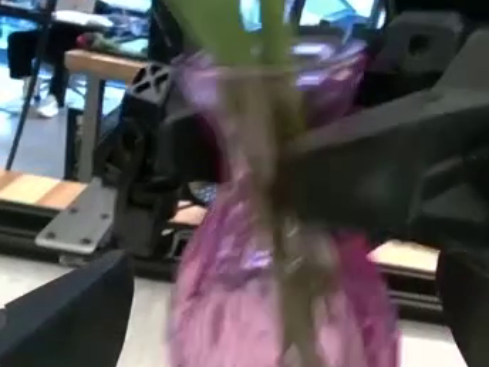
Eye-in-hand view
I can touch the pink vase at x=225, y=315 with my fingertips by moving 0.5 inches left, 0.1 inches down and 0.5 inches back.
